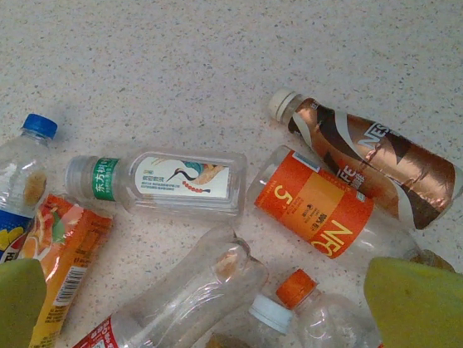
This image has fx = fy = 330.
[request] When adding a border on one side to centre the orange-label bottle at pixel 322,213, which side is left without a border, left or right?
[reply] Left
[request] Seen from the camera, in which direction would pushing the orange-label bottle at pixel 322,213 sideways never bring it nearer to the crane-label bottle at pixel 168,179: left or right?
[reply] Right
